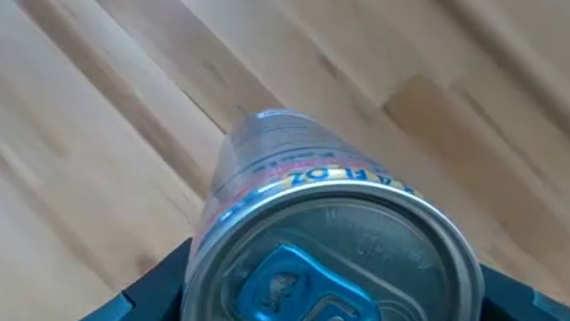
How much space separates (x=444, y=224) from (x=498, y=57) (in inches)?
10.36

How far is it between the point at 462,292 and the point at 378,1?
0.876ft

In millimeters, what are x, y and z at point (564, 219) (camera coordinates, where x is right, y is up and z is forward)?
(188, -40, 288)

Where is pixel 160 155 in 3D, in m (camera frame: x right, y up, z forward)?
(-0.092, 0.004, 0.320)

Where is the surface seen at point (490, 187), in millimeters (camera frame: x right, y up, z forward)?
(140, -18, 294)

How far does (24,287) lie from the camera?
331 millimetres

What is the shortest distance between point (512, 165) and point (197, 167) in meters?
0.219

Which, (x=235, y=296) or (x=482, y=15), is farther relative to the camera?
(x=482, y=15)

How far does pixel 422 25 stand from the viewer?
301 millimetres

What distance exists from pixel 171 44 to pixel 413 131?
185 mm

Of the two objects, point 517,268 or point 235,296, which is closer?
point 235,296

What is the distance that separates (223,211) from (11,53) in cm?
34.0

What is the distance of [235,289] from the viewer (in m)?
0.074

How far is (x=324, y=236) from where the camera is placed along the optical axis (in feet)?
0.244

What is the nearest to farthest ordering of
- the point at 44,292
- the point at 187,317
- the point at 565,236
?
1. the point at 187,317
2. the point at 565,236
3. the point at 44,292

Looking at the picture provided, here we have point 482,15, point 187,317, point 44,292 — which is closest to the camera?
point 187,317

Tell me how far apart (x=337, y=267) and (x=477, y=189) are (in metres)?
0.252

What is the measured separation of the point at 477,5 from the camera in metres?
0.256

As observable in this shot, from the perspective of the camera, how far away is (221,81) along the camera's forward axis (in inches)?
12.43

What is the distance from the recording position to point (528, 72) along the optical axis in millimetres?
293

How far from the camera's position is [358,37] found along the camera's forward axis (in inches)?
12.02

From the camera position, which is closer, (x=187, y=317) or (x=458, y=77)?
(x=187, y=317)

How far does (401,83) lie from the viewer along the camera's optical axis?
11.88 inches
